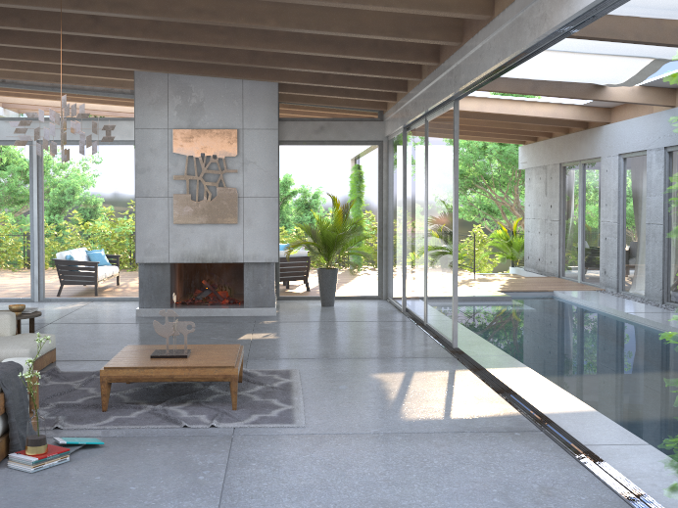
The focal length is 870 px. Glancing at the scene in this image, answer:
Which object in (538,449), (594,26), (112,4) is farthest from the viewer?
(594,26)

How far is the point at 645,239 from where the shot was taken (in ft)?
48.2

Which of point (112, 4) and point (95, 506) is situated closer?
point (95, 506)

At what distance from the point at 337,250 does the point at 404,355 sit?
18.6 feet

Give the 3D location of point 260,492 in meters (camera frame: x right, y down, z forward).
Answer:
(-0.43, 1.31, 4.78)

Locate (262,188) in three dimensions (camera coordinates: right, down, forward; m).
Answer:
(-1.10, -0.94, 12.40)

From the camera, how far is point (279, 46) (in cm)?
939

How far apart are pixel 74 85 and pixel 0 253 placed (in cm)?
305

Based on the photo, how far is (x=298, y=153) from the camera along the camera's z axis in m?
14.5

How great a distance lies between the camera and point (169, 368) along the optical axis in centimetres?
662

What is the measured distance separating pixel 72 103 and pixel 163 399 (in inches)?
342

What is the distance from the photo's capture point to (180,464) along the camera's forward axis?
5288mm

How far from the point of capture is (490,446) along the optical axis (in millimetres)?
5726

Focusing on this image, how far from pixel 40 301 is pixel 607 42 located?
31.7 ft

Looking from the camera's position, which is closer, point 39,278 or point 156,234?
point 156,234

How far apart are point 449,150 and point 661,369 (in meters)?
3.23

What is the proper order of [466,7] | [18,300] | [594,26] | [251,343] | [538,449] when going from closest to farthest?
1. [538,449]
2. [466,7]
3. [594,26]
4. [251,343]
5. [18,300]

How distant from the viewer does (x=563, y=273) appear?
1881 centimetres

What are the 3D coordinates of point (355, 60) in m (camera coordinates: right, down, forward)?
(0.20, -2.38, 10.62)

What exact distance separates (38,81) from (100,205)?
86.8 inches

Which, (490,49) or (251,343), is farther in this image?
(251,343)

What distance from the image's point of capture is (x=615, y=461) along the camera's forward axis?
5418mm

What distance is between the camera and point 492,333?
11.3m
